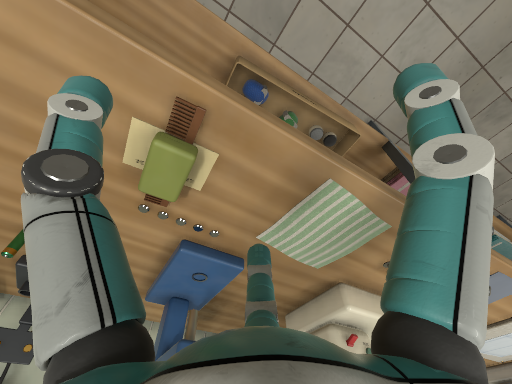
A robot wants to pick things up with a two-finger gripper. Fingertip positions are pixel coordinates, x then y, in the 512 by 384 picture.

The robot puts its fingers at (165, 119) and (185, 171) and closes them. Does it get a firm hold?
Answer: No

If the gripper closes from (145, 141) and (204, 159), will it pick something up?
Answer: Yes

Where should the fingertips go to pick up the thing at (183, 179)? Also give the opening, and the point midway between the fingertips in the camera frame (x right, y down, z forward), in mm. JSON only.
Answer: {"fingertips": [[144, 136], [204, 162]], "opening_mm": 70, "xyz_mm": [-93, -48, 275]}

